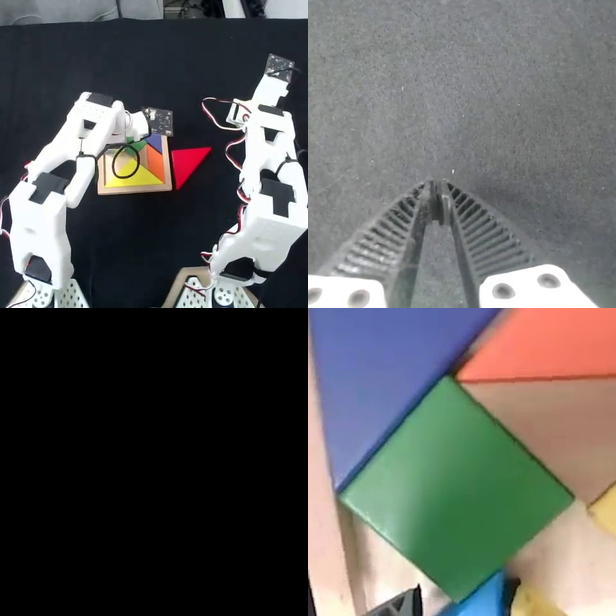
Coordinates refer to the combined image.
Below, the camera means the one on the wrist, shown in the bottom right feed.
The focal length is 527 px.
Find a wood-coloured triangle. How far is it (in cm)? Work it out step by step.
Location: (599, 428)
Opposite edges: (599, 379), (604, 490)
Size in pixels = √((604 − 599)² + (490 − 379)²) = 111 px
Physical size ≈ 2.3 cm
Depth = focal length × physical size ÷ size in pixels = 527 × 2.3 ÷ 111 = 10.9 cm
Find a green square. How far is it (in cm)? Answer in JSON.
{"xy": [457, 491], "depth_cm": 11.3}
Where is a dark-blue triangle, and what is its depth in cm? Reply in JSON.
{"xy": [402, 323], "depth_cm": 10.3}
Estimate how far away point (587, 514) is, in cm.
11.6
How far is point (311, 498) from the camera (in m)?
0.115
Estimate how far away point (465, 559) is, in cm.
11.9
